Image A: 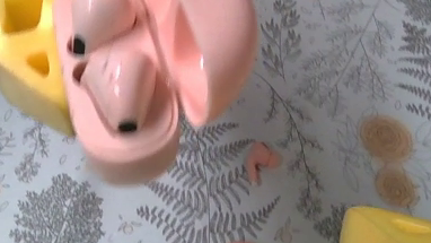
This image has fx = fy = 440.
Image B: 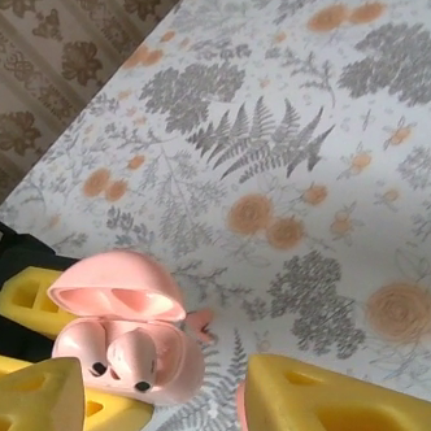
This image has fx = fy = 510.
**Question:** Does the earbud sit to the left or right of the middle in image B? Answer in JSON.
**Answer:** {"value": "left"}

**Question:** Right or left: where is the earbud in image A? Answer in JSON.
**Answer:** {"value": "left"}

